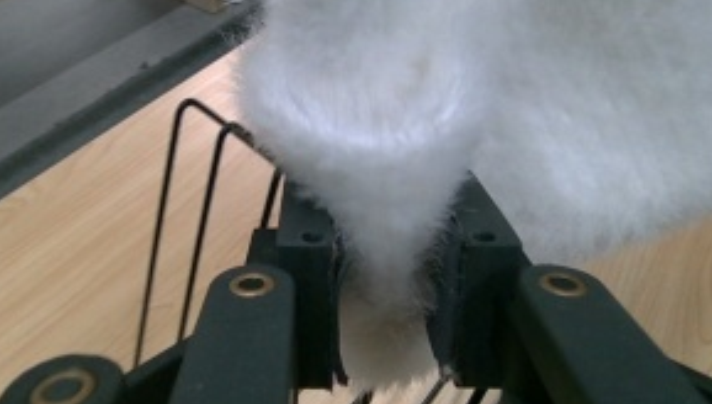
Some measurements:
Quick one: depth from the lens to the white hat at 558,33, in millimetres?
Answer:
101
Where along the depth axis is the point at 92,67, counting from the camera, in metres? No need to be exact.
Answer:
1.49
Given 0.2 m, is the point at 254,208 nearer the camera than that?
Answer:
No
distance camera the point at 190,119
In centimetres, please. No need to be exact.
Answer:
48
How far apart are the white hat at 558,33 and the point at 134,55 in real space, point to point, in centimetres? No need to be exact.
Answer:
164
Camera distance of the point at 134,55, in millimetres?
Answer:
1526
